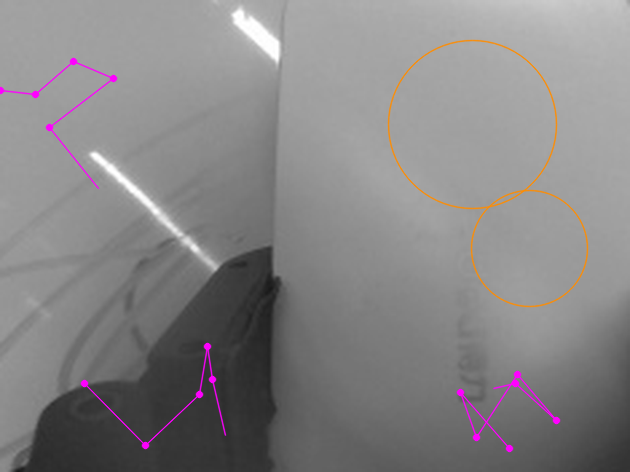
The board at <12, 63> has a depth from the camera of 130 millimetres.
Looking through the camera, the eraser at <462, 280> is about 85 millimetres away.
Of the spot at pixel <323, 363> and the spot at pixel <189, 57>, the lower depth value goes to the spot at pixel <323, 363>.
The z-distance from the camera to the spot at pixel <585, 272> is 83 millimetres.
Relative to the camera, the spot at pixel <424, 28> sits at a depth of 93 millimetres.
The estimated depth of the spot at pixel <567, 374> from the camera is 81 millimetres.
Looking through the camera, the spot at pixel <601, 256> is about 83 millimetres away.
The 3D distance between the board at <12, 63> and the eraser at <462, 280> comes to 103 millimetres.
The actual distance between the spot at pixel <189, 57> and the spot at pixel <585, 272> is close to 91 millimetres.
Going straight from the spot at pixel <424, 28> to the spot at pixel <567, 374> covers 59 millimetres.
